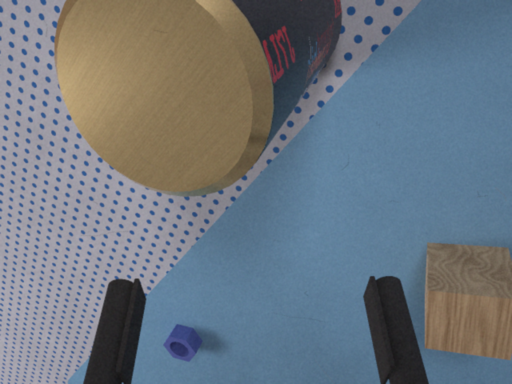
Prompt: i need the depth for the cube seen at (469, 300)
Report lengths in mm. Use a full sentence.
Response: Measured from the camera, the cube seen at (469, 300) is 214 millimeters away.

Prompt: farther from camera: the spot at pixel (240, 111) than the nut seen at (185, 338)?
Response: no

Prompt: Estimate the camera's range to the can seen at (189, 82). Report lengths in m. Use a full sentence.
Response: Seen from the camera, the can seen at (189, 82) lies at a depth of 0.112 meters.

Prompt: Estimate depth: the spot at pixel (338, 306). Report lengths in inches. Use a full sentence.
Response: Seen from the camera, the spot at pixel (338, 306) lies at a depth of 11.7 inches.

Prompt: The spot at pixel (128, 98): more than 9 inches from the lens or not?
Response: no

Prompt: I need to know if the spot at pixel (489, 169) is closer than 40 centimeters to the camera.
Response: yes

